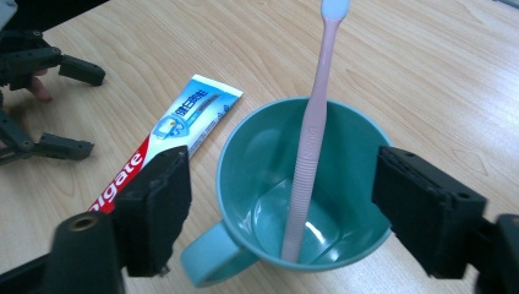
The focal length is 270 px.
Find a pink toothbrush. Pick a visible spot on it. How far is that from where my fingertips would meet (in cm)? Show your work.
Where the fingertips would meet: pixel (280, 162), depth: about 11.2 cm
Pink toothbrush: pixel (310, 147), depth: about 14.7 cm
Ahead = object depth - fingertip depth = 14.7 - 11.2 = 3.5 cm
Right of the fingertips: about 1.9 cm
Down from the fingertips: about -0.6 cm
Total distance = sqrt(ahead^2 + right^2 + down^2) = sqrt(3.5^2 + 1.9^2 + (-0.6)^2) = 4.0 cm
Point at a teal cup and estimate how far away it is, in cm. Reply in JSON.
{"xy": [360, 131], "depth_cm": 14.3}
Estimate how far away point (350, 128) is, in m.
0.15
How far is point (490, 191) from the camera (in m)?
0.21
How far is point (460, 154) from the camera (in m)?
0.23
